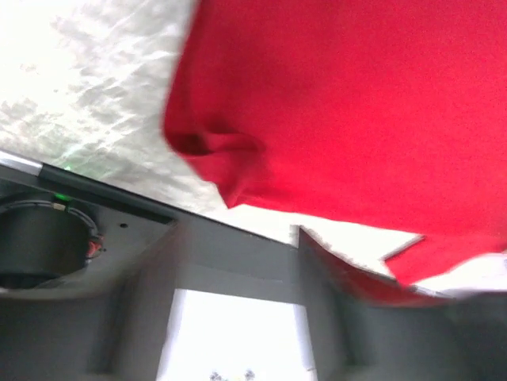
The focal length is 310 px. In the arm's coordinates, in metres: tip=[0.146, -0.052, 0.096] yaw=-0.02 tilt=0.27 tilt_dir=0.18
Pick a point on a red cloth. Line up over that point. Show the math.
Red cloth: at (347, 110)
Where the gripper would land: (211, 125)
Error right in the image ~ 0.098 m
Error up in the image ~ -0.003 m
Image right, in the arm's axes = (cos(yaw), sin(yaw)) = (cos(-0.02), sin(-0.02)) = (1.000, -0.020)
Image up, in the arm's axes = (-sin(yaw), cos(yaw)) = (0.020, 1.000)
Move = error right * image right + error up * image up = 0.098 * (1.000, -0.020) + (-0.003) * (0.020, 1.000) = (0.098, -0.005) m
New position = tip + move = (0.146, -0.052) + (0.098, -0.005) = (0.244, -0.057) m
Distance to move = sqrt(0.098**2 + (-0.005)**2) = 0.098 m
Already lined up (within 0.02 m)? 0.098 >= 0.02, so no
